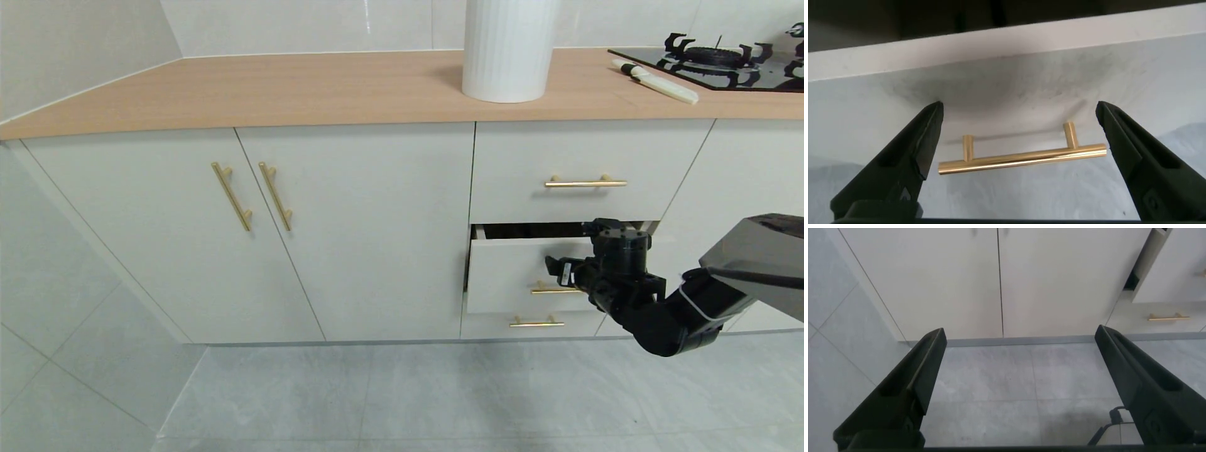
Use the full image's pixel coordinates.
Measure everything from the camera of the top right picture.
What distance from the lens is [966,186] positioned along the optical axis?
1.908ft

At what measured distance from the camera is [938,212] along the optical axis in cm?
58.4

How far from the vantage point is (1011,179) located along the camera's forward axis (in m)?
0.60

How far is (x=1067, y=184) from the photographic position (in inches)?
23.54

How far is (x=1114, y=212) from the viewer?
0.56 meters

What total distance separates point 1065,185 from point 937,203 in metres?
0.37

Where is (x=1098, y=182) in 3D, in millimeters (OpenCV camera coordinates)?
(272, 206, 596)

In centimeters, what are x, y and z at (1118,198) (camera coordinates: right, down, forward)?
(32.0, 24.6, 57.6)

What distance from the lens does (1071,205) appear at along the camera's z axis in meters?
0.57

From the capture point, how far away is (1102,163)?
61.8cm

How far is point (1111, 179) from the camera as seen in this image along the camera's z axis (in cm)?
59.8

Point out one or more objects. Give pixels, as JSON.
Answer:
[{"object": "drawer", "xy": [1025, 81]}]
